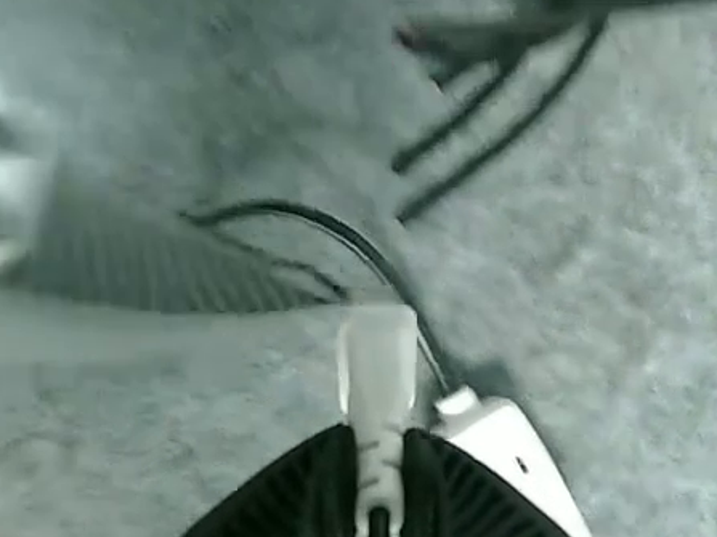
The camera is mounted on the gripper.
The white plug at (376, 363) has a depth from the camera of 0.130 metres.
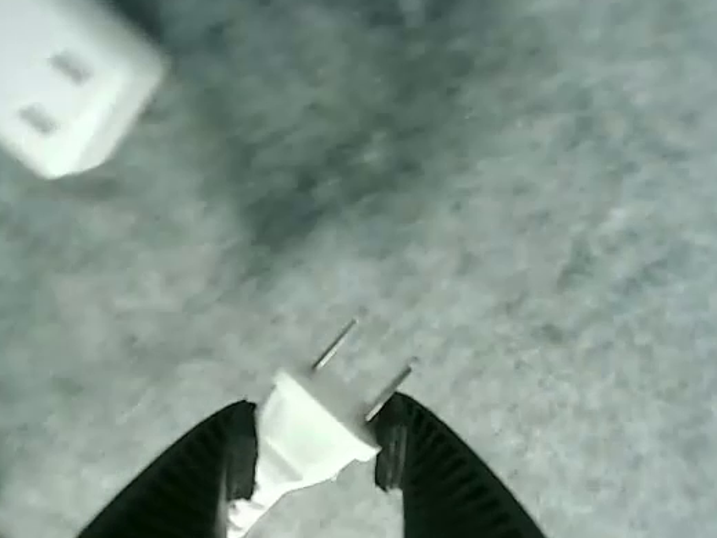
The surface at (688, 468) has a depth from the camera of 0.169 metres.
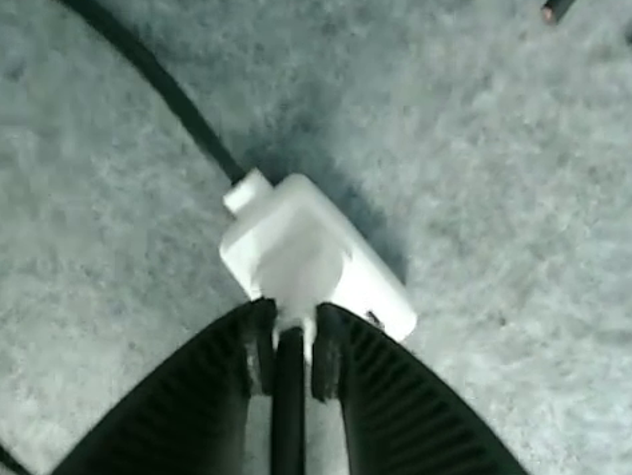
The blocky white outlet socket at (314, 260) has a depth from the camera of 0.133 metres.
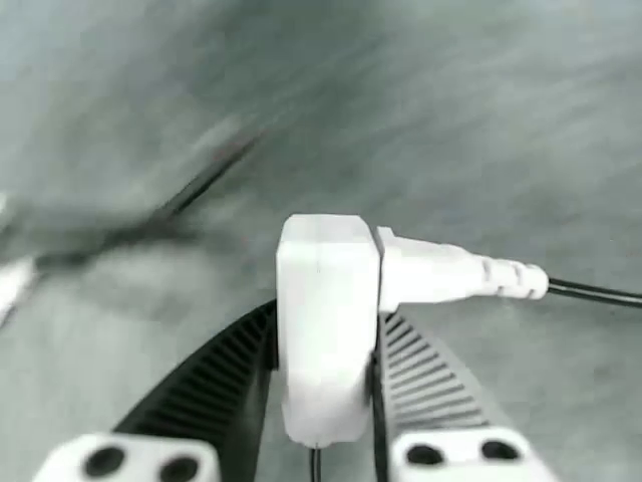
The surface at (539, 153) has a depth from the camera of 0.123 metres.
